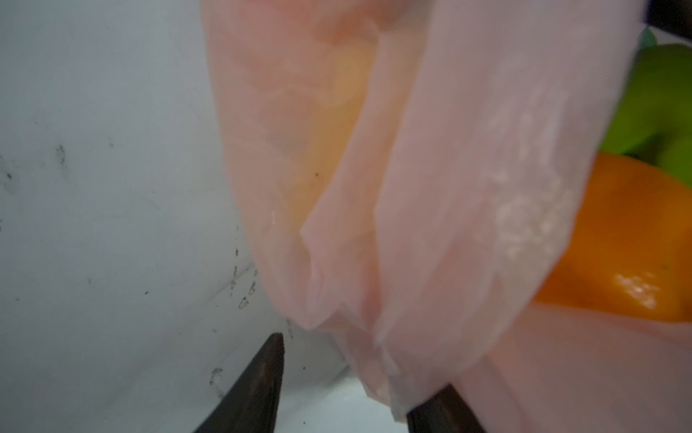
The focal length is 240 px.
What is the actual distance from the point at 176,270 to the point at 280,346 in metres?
0.070

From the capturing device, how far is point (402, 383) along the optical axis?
0.088 m

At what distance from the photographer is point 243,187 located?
12.2cm

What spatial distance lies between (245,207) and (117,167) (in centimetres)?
6.8

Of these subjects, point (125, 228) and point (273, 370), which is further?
point (125, 228)

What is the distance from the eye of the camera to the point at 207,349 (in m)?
0.119

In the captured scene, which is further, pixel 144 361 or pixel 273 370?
pixel 144 361

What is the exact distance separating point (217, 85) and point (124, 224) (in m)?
0.081

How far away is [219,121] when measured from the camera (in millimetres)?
125

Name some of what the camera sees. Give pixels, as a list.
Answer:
- green fruit (659, 97)

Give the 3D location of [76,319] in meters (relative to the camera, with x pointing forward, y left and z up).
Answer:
(0.116, 0.128, -0.049)

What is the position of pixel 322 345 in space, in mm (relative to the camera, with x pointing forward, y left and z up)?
(121, 10, -63)

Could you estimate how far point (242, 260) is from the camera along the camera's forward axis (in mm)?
122

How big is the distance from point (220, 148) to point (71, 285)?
9.4cm

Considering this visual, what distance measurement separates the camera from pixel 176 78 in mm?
126

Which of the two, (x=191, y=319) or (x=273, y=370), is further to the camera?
(x=191, y=319)

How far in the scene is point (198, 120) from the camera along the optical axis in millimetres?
125

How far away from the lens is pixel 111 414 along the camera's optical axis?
4.49 inches
